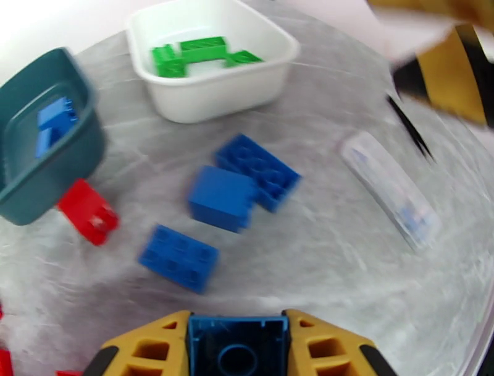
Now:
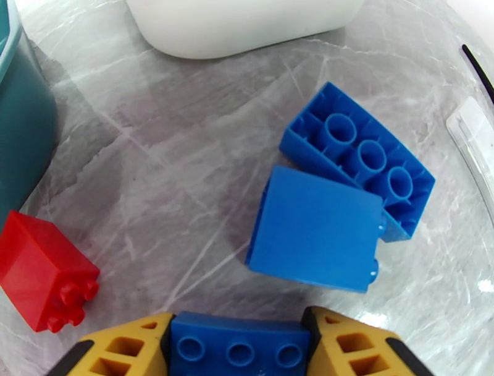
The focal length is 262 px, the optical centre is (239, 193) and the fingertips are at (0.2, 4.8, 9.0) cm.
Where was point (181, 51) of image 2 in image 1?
[175, 118]
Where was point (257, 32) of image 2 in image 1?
[214, 108]
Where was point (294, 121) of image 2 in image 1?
[220, 151]
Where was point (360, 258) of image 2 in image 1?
[237, 200]
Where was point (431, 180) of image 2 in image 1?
[297, 176]
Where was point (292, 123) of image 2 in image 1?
[218, 151]
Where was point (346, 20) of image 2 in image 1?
[266, 99]
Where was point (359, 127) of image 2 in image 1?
[257, 154]
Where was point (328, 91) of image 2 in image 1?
[240, 137]
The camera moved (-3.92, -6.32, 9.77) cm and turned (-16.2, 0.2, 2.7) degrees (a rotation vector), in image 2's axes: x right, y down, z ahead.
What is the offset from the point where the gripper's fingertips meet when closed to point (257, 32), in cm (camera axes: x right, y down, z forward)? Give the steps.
Match in image 1: (214, 108)
Lens distortion: too large to triangulate
Estimated depth ≈ 10.4 cm
Right of the camera ≈ 0.9 cm
Down from the camera ≈ -7.5 cm
From the fingertips = (right, down, depth) - fingertips = (0.9, -7.5, 10.4) - (0.2, 4.8, 9.0) = (0.7, -12.3, 1.4) cm
Between the fingers? no
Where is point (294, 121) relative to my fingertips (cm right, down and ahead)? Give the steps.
Match in image 1: (220, 151)
Lens distortion: small
With the camera's turn undone = (220, 151) rotated by (16.2, -0.2, -2.7) degrees = (213, 70)
Disparity in x = 213 - 294 = -81 px
Pixels from centre = 213 - 239 = -26 px
Depth = (focal length × move right - pixels from centre × move ahead) / disparity = (262 × (-3.92) - (-26) × 9.77) / (-81) = (-1027.04 - (-254.02)) / (-81) = -773.02 / (-81) = 9.5 cm
Right of the camera = (x - centre x) × depth / focal length = (294 - 239) × 9.5 / 262 = 2.0 cm
Down from the camera = (y - centre y) × depth / focal length = (121 - 193) × 9.5 / 262 = -2.6 cm
From the fingertips = (right, down, depth) - fingertips = (2.0, -2.6, 9.5) - (0.2, 4.8, 9.0) = (1.8, -7.4, 0.5) cm
Between the fingers? no
